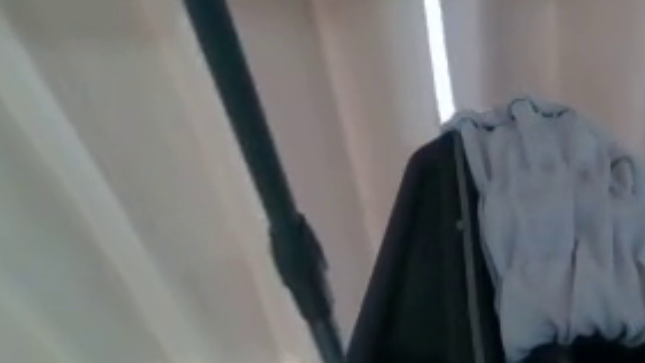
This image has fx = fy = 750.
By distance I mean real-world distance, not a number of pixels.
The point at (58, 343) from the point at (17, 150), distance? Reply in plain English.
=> The direct distance between the point at (58, 343) and the point at (17, 150) works out to 0.431 m.
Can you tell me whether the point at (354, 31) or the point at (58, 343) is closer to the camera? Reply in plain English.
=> Of the point at (354, 31) and the point at (58, 343), nearest the camera position is the point at (354, 31).
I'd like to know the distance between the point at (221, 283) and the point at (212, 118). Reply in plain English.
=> The point at (221, 283) and the point at (212, 118) are 0.305 m apart.
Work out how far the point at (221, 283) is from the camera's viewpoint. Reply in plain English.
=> Along the camera's viewing axis, the point at (221, 283) is 1.009 m out.
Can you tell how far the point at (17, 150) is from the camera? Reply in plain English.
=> The point at (17, 150) has a depth from the camera of 0.821 m.
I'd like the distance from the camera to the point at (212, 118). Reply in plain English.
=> The point at (212, 118) lies at roughly 0.779 m from the camera.
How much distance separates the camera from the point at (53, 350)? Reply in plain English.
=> From where the picture was taken, the point at (53, 350) is about 1.170 m away.
